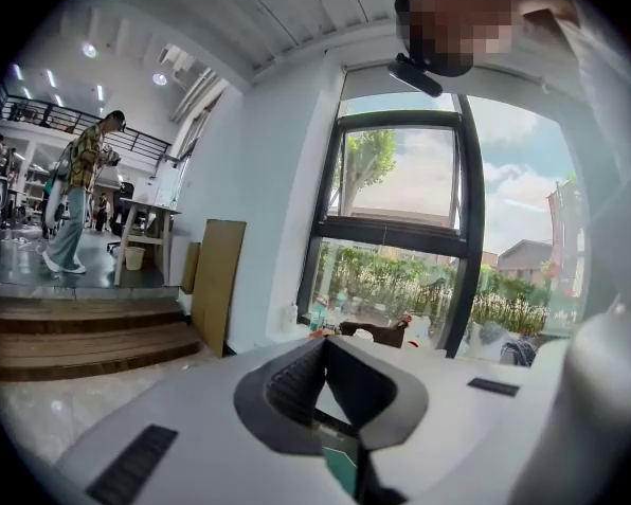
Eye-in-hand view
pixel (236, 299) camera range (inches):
37.3
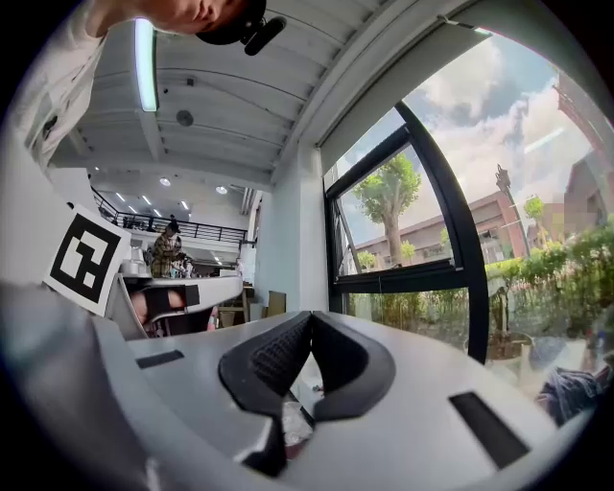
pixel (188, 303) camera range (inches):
3.9
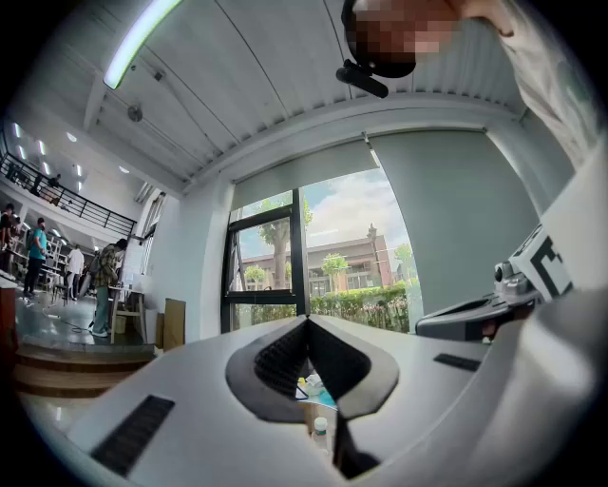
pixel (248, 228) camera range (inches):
61.9
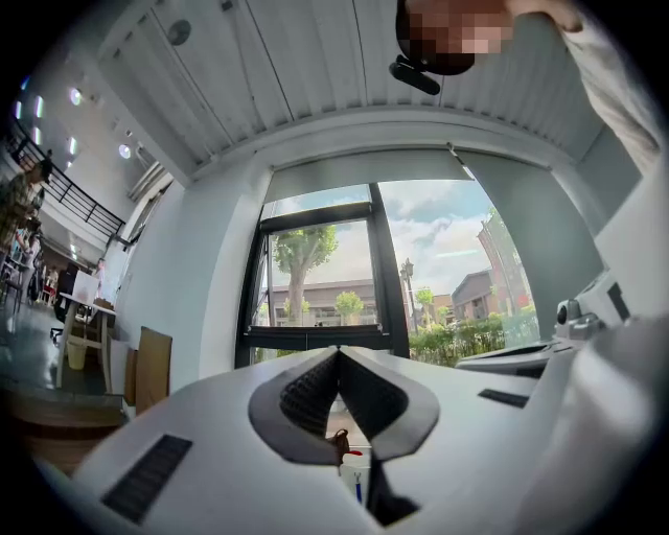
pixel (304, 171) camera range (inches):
48.0
